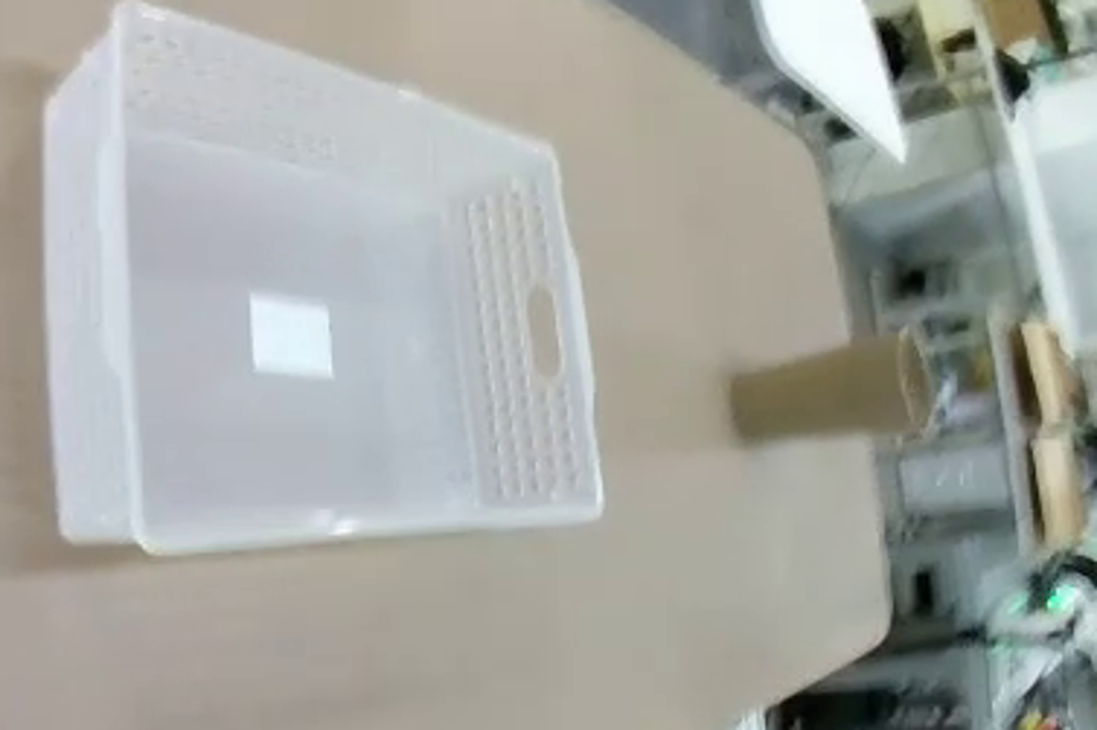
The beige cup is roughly 7 cm across.
